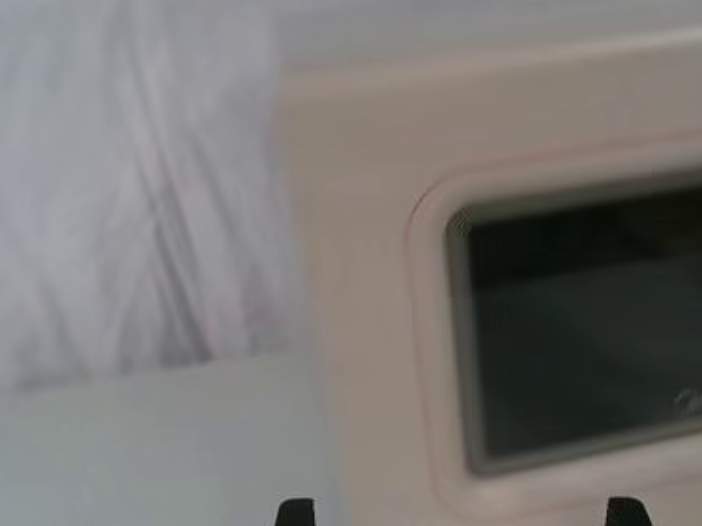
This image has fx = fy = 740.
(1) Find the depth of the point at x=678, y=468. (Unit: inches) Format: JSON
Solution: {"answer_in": 13}
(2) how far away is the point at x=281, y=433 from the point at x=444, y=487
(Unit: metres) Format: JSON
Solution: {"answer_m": 0.22}
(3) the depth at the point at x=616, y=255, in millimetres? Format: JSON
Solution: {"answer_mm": 281}
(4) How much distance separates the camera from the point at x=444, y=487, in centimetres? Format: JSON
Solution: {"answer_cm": 31}
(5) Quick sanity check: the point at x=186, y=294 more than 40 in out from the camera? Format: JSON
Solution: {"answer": false}
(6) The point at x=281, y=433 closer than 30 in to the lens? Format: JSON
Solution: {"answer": true}
